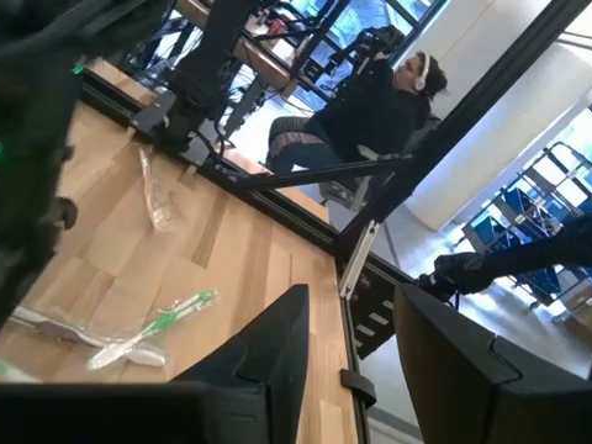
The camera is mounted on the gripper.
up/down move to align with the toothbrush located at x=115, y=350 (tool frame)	Down by 17.0 centimeters
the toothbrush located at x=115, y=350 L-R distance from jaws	Left by 19.5 centimeters
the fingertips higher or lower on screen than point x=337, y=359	Higher
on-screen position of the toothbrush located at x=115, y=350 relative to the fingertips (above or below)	Below
